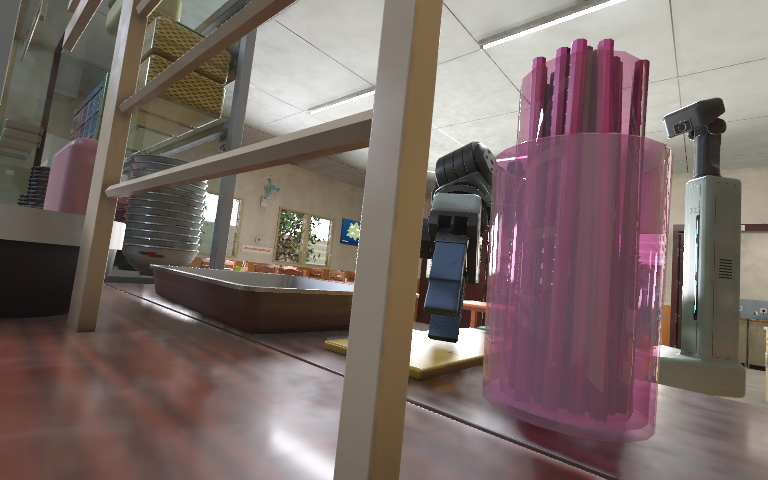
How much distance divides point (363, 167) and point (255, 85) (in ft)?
9.818

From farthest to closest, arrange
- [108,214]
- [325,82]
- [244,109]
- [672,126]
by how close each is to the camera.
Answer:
[325,82], [672,126], [244,109], [108,214]

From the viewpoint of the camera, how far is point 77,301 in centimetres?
29.0

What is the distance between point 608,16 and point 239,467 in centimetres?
328.8

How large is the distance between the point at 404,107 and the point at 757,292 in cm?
964.6

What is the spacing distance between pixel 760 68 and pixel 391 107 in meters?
4.287

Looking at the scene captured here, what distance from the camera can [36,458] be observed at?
0.380ft

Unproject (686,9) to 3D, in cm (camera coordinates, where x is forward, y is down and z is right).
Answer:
(238.4, -149.9, 196.7)

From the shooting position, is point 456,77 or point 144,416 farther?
point 456,77

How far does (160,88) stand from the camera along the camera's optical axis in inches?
9.48

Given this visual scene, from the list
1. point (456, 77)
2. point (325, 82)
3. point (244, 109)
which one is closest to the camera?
point (244, 109)

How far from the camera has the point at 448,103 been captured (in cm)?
399.2

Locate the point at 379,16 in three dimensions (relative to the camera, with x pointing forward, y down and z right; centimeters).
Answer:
(274.1, -167.0, -3.4)

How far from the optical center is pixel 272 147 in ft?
0.428

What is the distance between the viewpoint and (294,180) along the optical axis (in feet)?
23.521

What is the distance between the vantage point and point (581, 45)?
0.210 meters

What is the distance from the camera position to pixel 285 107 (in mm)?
4521

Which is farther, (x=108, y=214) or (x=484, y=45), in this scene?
(x=484, y=45)

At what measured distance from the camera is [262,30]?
120.07 inches

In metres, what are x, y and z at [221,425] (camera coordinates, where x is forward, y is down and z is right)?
(0.151, 0.076, -0.067)

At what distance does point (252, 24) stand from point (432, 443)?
200mm

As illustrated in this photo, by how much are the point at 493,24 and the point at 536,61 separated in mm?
2965

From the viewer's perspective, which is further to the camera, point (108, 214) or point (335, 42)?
point (335, 42)
